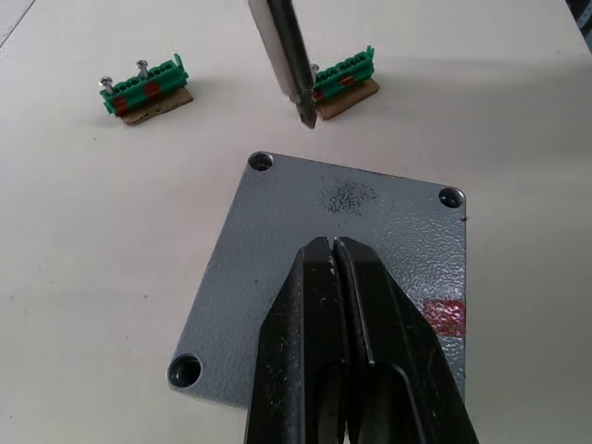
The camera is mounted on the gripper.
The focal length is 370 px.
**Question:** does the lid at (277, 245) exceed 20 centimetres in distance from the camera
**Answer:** no

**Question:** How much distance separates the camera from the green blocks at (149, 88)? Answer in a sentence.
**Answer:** Measured from the camera, the green blocks at (149, 88) is 20.1 centimetres away.

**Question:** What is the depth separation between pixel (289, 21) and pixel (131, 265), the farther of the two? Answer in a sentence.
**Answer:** From the camera, pixel (131, 265) is more distant than pixel (289, 21) by 7.6 centimetres.

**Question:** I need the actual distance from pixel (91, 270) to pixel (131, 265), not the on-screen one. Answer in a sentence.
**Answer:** Between pixel (91, 270) and pixel (131, 265), the distance is 1.8 centimetres.

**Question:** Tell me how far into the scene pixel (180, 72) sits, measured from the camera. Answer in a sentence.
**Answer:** Along the camera's viewing axis, pixel (180, 72) is 20.8 centimetres out.

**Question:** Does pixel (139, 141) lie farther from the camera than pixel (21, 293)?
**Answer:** yes

